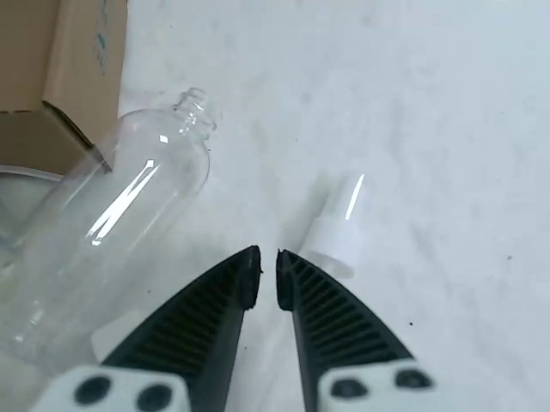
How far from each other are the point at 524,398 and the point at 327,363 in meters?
0.128

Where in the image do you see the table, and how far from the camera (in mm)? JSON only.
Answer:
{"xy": [430, 129], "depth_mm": 201}

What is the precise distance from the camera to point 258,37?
0.213m

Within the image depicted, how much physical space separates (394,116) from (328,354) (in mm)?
148

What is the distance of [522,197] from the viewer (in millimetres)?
192

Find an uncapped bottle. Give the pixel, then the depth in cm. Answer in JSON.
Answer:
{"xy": [129, 206], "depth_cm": 17.2}

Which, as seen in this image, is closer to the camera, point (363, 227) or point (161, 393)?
point (161, 393)

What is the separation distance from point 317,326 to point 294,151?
4.30 inches

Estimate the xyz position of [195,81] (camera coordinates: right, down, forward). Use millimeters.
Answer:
(-45, -64, 200)

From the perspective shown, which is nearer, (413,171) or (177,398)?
(177,398)

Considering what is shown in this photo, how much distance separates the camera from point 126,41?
0.206m

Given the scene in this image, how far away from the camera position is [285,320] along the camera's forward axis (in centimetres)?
16.4

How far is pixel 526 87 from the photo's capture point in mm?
215

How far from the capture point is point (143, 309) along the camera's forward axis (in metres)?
0.163

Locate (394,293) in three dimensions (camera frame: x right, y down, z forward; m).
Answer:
(0.050, 0.039, 0.172)

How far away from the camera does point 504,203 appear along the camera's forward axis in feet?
0.623

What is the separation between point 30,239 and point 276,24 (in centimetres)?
16.4

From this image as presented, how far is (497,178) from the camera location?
19.4 centimetres
